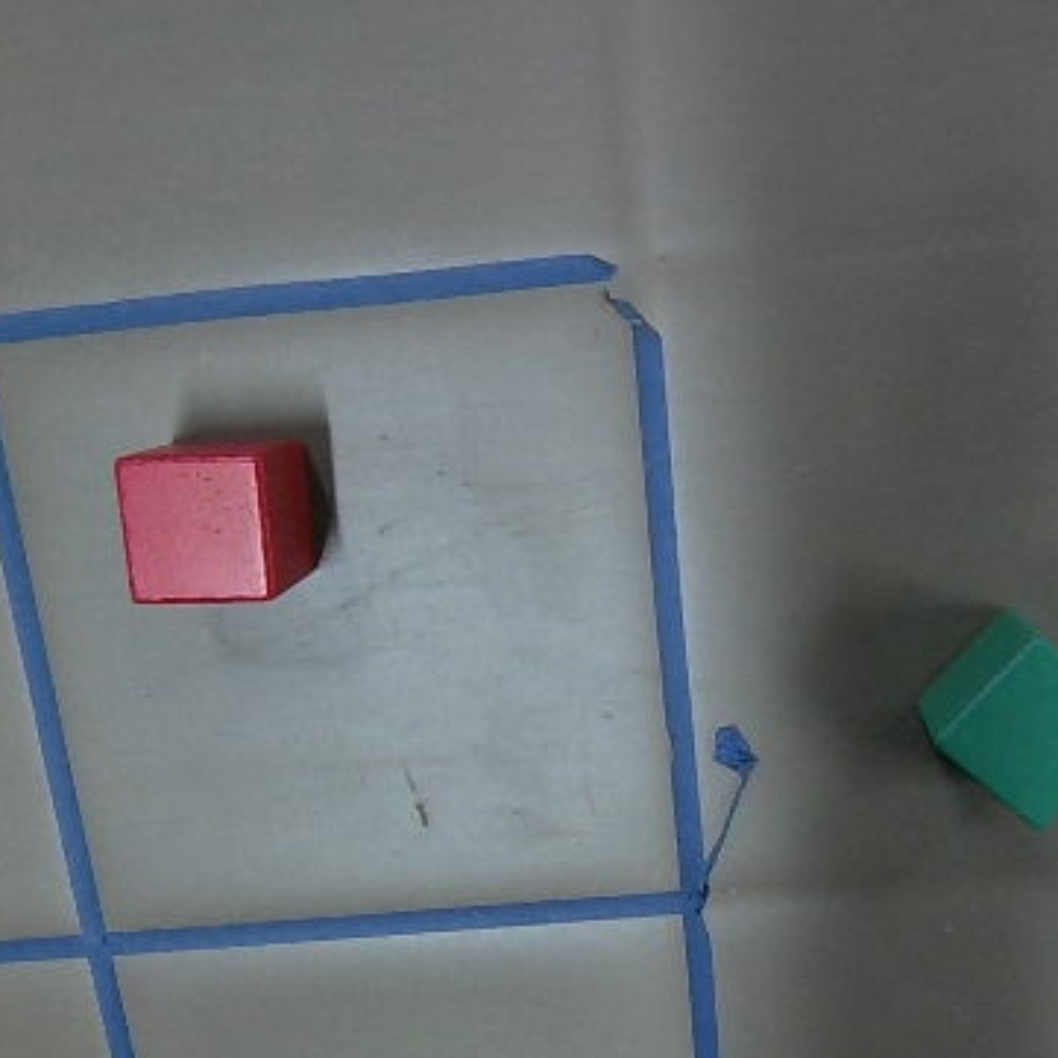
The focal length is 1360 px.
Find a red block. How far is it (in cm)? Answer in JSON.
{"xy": [215, 514], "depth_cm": 41.7}
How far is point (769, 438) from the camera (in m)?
0.471
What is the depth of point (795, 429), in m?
0.470
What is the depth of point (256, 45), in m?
0.427
